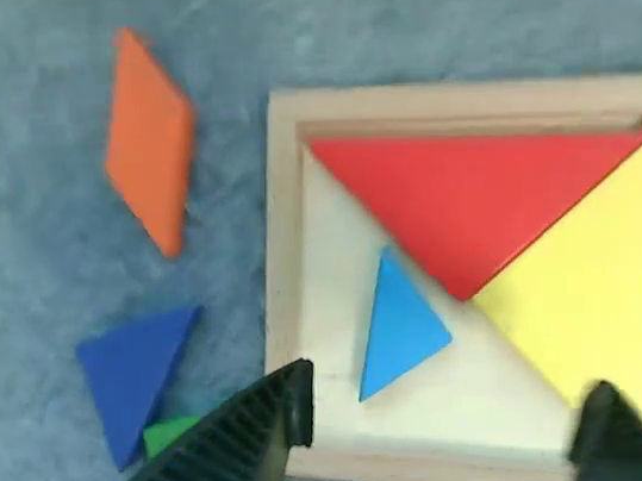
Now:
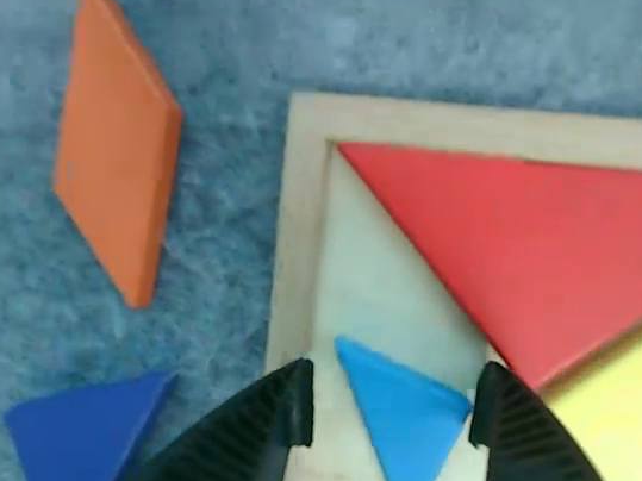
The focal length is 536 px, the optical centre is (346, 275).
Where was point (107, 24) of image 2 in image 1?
[140, 53]
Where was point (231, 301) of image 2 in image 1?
[237, 247]
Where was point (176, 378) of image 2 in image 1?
[200, 308]
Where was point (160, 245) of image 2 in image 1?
[184, 210]
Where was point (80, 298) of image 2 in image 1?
[128, 256]
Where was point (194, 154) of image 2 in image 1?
[206, 141]
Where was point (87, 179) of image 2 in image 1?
[130, 163]
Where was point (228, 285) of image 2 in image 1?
[234, 235]
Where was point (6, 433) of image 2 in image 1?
[76, 367]
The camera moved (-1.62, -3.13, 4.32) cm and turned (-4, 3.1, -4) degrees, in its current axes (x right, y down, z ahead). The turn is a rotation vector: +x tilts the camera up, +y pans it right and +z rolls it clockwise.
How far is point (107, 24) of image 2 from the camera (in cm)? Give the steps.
In image 1: (140, 53)
Lens distortion: small
Without the rotation = (140, 53) rotated by (4, -3.1, 4) degrees = (117, -14)
Parallax in y = -14 - 24 = -38 px
Pixels from centre = -14 - 275 = -289 px
Depth = (focal length · move down - pixels from centre · move ahead) / parallax = (536 · (-3.13) - (-289) · 4.32) / (-38) = (-1677.68 - (-1248.48)) / (-38) = -429.2 / (-38) = 11.3 cm
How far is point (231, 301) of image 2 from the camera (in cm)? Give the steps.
In image 1: (237, 247)
Lens distortion: small
Without the rotation = (237, 247) rotated by (4, -3.1, 4) degrees = (209, 200)
Parallax in y = 200 - 301 = -101 px
Pixels from centre = 200 - 275 = -75 px
Depth = (focal length · move down - pixels from centre · move ahead) / parallax = (536 · (-3.13) - (-75) · 4.32) / (-101) = (-1677.68 - (-324)) / (-101) = -1353.68 / (-101) = 13.4 cm
